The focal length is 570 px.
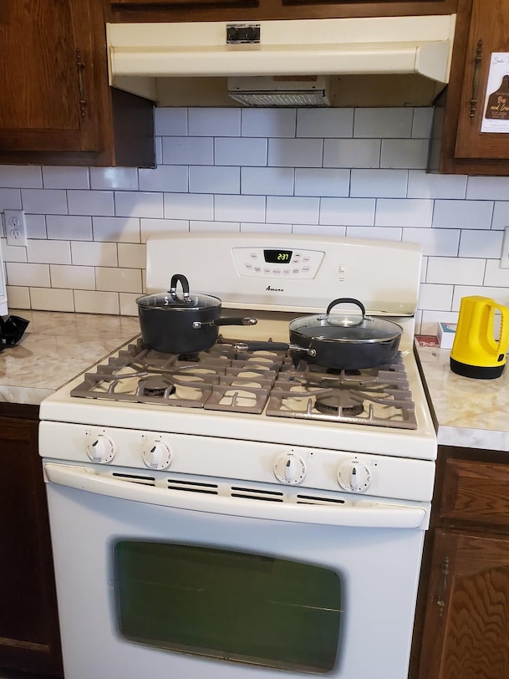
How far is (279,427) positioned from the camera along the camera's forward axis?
1.06 metres

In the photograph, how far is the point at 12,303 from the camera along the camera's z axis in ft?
6.37

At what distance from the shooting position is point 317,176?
1653 millimetres

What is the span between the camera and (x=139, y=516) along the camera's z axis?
116 cm

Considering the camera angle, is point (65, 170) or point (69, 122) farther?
point (65, 170)

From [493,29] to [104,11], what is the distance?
2.88 ft

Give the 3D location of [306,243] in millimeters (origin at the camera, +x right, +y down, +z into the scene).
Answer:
(143, -264, 1570)

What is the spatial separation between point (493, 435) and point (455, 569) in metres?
0.30

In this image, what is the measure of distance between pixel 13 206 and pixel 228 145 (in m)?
0.74

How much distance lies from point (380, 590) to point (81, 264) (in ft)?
4.37

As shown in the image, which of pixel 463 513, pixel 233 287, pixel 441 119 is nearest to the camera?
pixel 463 513

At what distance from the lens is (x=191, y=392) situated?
1.24 metres

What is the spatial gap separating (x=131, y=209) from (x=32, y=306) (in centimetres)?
49

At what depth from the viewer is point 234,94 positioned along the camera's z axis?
145 cm

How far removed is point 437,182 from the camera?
1597mm

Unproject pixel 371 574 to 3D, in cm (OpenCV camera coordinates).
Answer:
(22, 45, 109)

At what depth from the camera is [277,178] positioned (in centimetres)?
168

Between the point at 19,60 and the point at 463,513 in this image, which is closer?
the point at 463,513

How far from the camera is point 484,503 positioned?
3.65 ft

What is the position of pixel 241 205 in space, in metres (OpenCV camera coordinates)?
(-0.04, -0.40, 1.72)

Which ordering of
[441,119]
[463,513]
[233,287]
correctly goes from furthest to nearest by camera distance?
[233,287] > [441,119] > [463,513]

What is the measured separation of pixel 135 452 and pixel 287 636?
502 mm

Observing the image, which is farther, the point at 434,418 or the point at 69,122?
the point at 69,122
